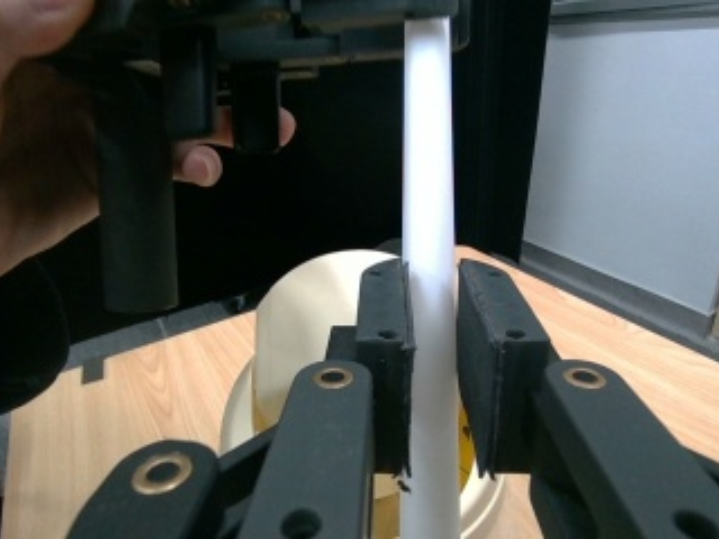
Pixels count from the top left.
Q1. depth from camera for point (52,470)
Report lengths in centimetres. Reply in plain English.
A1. The camera sees point (52,470) at a depth of 42.0 centimetres.

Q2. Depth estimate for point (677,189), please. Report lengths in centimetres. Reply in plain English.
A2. Point (677,189) sits 139.8 centimetres from the camera.

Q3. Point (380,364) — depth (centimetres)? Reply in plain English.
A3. The depth of point (380,364) is 7.4 centimetres.

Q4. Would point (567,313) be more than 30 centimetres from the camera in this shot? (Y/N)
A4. Y

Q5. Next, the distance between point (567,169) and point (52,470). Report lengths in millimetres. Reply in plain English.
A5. The 3D distance between point (567,169) and point (52,470) comes to 1726 millimetres.

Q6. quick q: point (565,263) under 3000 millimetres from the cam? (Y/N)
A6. Y

